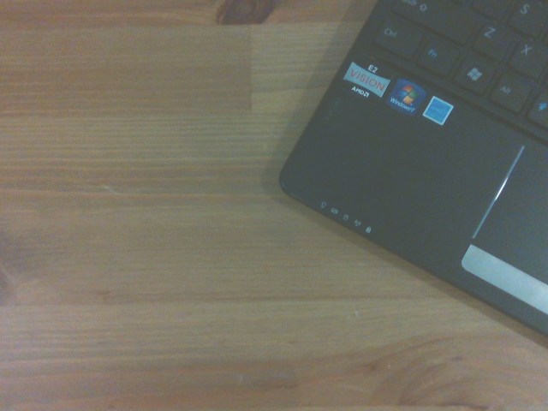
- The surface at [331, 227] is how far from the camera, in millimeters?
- I'd say 243 mm.
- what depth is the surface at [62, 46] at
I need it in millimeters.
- Its depth is about 261 mm.
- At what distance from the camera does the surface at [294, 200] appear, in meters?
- It's 0.246 m away.
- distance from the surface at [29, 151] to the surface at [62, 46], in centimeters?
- I'd say 5.6 cm.
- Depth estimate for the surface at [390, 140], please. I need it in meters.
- Looks like 0.241 m.
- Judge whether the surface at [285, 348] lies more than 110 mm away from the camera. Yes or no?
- Yes
